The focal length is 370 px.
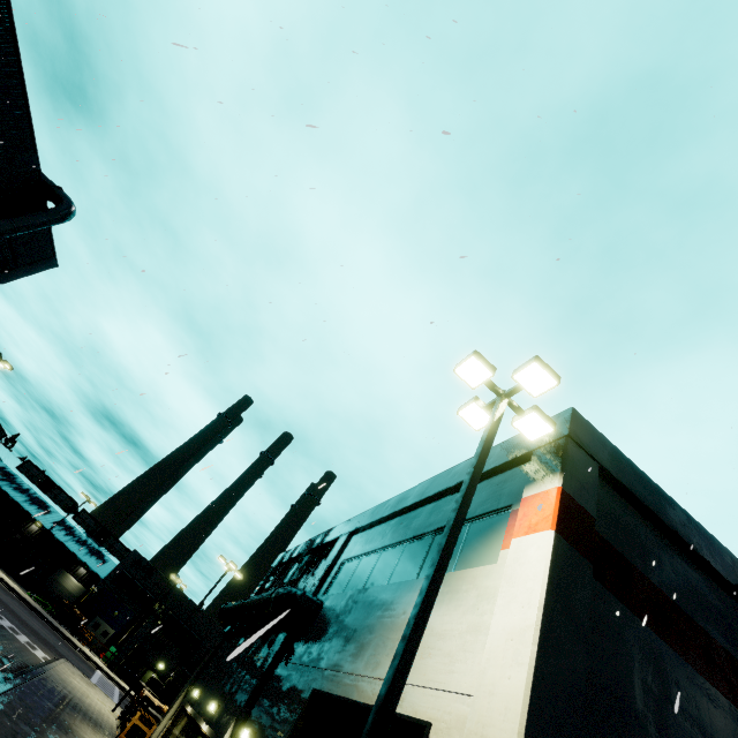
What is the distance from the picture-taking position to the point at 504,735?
14.9 feet

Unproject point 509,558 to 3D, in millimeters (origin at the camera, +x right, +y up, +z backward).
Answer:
(2573, -3484, -6777)

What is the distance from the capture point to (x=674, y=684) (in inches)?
245

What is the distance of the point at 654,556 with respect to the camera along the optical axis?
7.77m

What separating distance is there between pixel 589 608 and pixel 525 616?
1.24 metres

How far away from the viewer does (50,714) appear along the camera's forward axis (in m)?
13.7

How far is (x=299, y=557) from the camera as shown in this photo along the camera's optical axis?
20875 millimetres

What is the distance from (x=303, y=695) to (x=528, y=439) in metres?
8.71

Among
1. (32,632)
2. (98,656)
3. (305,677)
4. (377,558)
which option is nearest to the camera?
(305,677)

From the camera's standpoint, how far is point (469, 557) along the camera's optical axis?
8375 mm

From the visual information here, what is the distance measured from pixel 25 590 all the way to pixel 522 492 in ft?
211

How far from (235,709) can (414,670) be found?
881 cm

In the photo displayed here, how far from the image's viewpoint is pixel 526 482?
8.11 m

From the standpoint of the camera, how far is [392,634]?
8344 millimetres

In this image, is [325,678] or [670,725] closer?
[670,725]

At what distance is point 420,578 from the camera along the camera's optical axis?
9156mm

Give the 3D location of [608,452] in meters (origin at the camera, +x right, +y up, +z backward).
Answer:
(5.52, -1.93, -8.52)

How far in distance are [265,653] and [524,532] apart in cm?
1256

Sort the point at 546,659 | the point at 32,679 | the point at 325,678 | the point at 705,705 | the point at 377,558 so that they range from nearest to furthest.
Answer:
the point at 546,659 < the point at 705,705 < the point at 325,678 < the point at 377,558 < the point at 32,679

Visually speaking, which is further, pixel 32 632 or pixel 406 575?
pixel 32 632

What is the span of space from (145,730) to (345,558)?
1448 cm

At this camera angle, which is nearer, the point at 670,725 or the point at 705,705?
the point at 670,725

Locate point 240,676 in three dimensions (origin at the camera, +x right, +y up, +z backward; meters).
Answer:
(-5.04, -12.05, -14.47)
